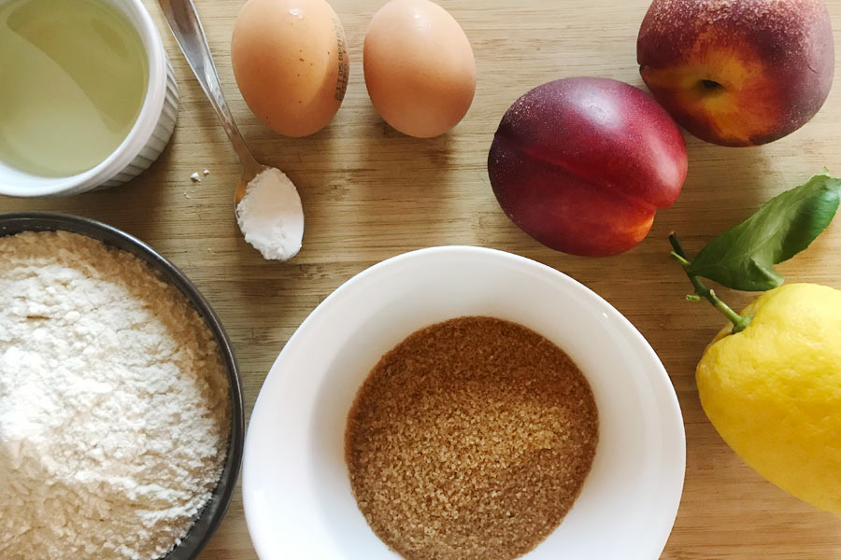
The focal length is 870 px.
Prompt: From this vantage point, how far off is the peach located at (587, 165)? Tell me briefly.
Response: Close to 30.0 centimetres.

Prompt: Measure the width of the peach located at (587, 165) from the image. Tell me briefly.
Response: Close to 6.2 centimetres.

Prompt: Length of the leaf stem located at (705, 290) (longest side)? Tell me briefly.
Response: Approximately 4.3 centimetres.

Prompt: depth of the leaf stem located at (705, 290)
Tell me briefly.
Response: Depth: 31.8 centimetres.

